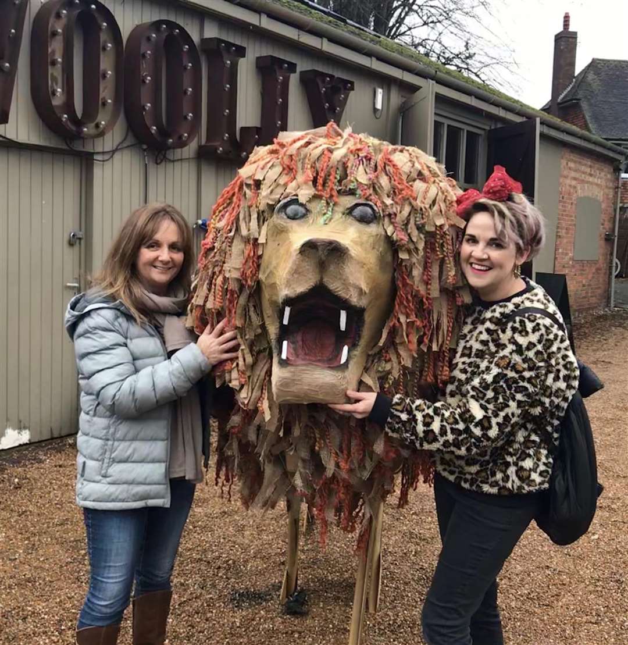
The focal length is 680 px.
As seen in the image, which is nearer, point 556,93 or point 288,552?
point 288,552

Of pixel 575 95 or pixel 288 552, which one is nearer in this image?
pixel 288 552

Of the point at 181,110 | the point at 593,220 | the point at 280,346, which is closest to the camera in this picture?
the point at 280,346

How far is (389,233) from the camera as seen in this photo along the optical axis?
1908 millimetres

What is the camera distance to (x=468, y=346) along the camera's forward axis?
6.57 feet

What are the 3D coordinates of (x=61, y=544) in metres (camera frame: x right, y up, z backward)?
(-1.37, -1.20, -3.67)

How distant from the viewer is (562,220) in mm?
11930

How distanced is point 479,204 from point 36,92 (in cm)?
371

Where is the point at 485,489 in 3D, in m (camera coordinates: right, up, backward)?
(0.49, -0.48, -1.95)

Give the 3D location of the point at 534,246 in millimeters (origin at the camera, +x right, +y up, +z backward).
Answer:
(652, 224, -2006)

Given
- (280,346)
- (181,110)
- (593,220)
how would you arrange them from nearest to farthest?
(280,346), (181,110), (593,220)

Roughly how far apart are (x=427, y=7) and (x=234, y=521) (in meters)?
17.2

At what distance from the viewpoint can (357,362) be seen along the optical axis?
1.91m

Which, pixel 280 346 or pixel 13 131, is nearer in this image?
pixel 280 346

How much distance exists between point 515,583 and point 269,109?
457 cm

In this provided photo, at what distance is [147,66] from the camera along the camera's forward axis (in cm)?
515

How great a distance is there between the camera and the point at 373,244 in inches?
74.2

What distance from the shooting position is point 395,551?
376cm

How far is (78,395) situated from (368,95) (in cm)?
460

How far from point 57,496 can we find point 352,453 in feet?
9.45

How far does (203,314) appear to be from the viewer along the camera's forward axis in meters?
2.13

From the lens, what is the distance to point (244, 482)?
2.47m

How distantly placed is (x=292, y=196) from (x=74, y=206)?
3.72m
